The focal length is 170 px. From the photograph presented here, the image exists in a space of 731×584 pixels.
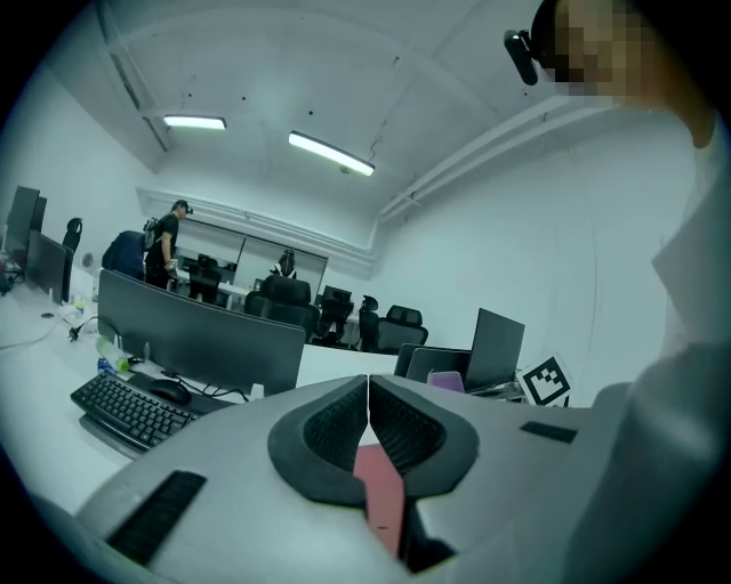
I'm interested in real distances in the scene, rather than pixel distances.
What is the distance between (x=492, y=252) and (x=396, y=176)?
2108mm

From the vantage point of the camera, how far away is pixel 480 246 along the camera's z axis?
1.552 metres

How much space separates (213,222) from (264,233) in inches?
46.10

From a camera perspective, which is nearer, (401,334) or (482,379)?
(482,379)

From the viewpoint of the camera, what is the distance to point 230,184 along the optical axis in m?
2.513

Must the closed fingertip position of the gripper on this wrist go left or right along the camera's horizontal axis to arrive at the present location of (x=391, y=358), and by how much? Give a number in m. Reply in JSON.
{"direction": "right", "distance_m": 0.176}

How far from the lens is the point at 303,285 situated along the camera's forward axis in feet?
3.852

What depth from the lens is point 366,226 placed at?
3.555m

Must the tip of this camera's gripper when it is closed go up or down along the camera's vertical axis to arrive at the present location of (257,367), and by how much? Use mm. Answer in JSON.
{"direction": "down", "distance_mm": 173}

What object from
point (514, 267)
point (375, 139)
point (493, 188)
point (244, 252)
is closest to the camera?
point (514, 267)

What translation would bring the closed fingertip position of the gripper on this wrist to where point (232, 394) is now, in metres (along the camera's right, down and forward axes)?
(-0.416, 0.261, 0.291)

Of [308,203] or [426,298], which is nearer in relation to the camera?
[426,298]

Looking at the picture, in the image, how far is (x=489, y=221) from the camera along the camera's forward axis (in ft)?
4.884

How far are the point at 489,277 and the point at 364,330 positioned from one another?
1470 mm

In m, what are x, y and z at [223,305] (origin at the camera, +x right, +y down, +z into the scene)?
(-2.285, 0.224, 2.292)

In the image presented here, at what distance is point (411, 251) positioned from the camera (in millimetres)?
2661

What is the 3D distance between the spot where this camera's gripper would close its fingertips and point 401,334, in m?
1.619

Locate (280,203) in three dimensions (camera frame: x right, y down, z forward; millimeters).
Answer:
(-1662, -1695, 2926)

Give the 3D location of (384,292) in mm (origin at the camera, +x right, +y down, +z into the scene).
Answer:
(323, 26, 3127)

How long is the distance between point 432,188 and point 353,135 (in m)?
1.390

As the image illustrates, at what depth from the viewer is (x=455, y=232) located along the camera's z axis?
1.909 m

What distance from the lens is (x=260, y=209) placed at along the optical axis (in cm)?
280.9

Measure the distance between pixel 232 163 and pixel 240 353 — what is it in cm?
412.1

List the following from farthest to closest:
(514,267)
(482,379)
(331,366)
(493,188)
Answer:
(493,188)
(514,267)
(331,366)
(482,379)

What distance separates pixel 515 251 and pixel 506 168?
1.021 metres

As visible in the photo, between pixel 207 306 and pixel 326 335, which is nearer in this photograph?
pixel 207 306

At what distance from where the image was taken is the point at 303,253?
346.9 cm
